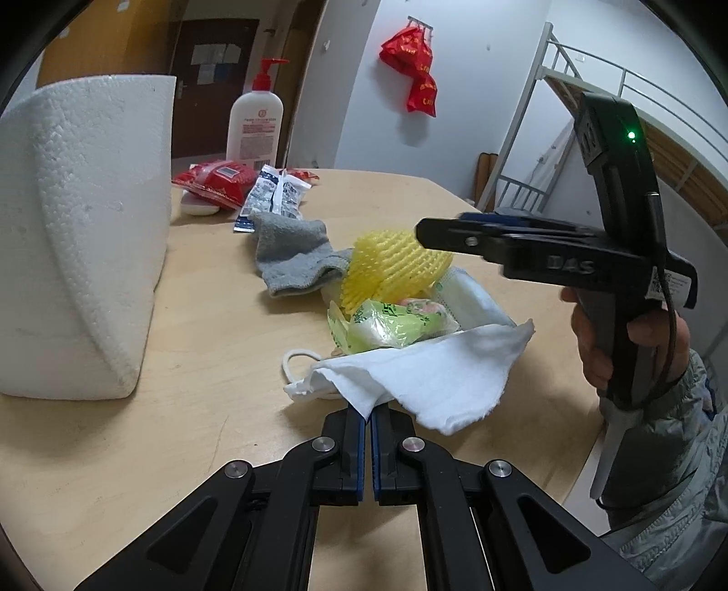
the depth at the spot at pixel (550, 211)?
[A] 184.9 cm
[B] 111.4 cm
A

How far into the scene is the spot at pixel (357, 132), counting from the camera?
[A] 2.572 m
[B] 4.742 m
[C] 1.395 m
C

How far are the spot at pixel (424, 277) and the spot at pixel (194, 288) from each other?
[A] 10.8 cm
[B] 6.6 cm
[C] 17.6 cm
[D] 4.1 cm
C

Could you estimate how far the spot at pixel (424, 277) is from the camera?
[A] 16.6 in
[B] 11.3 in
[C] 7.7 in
C

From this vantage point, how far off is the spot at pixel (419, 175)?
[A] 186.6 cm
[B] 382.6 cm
A

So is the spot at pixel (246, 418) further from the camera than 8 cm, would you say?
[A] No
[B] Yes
B

